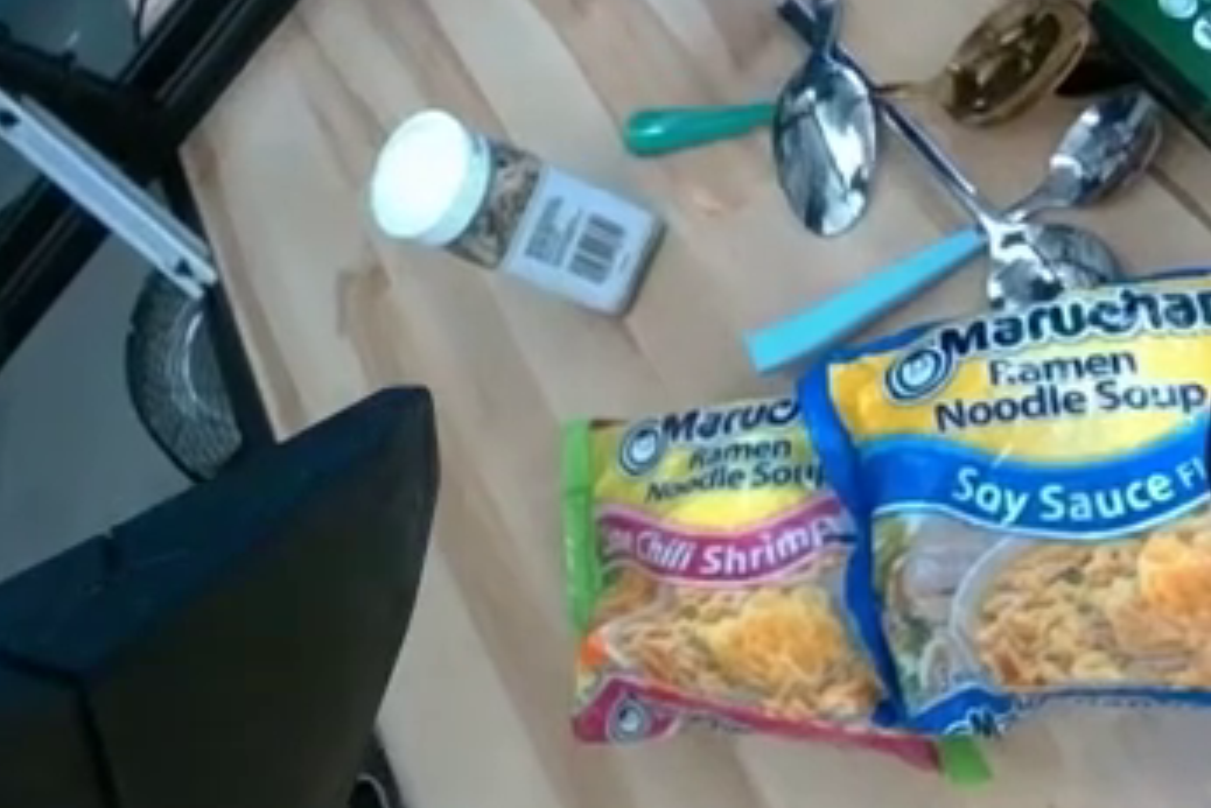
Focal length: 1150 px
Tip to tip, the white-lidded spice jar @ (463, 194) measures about eleven centimetres.
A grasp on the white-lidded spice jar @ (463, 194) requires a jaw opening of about four centimetres.
